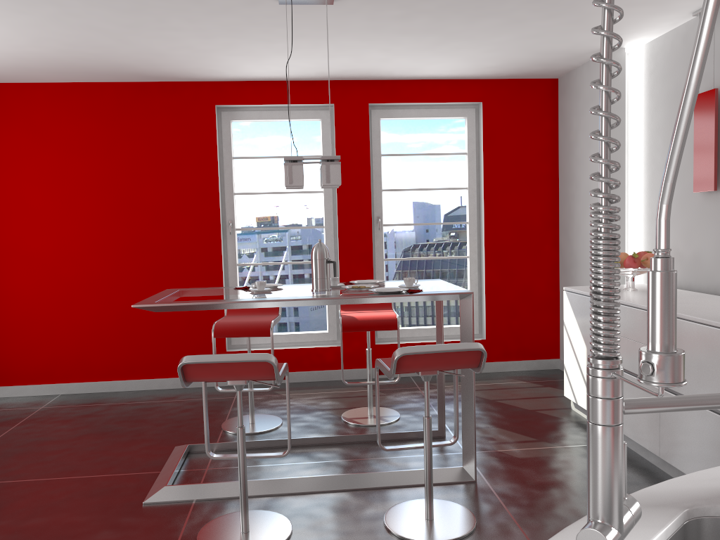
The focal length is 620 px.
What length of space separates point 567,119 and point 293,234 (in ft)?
8.42

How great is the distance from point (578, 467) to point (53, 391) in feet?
13.9

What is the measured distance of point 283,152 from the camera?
5454 mm

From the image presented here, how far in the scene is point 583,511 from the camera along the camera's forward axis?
2.90 m

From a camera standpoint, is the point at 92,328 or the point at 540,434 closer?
the point at 540,434

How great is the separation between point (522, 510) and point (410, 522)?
54 centimetres

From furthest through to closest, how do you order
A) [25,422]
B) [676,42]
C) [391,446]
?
1. [25,422]
2. [676,42]
3. [391,446]

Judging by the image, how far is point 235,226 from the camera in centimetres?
546

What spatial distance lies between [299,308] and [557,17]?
3102 millimetres

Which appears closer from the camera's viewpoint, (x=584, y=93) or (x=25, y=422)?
(x=25, y=422)

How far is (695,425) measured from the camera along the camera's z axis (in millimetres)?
2964

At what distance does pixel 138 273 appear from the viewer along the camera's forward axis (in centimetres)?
529

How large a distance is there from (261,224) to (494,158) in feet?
7.02

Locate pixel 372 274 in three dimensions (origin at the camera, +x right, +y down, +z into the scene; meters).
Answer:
(0.11, 0.04, 5.48)

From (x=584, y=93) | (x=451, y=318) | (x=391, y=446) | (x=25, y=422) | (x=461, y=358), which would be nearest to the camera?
(x=461, y=358)

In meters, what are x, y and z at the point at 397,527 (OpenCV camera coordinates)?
(0.17, 1.14, 2.77)

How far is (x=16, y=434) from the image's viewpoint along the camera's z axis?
168 inches

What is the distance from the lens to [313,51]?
14.6 ft

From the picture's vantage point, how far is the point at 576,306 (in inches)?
166

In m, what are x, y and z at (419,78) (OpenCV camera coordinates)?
(0.51, -1.65, 5.36)

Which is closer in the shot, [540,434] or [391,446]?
[391,446]

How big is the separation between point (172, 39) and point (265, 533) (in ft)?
10.1

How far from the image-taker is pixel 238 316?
4.41 m
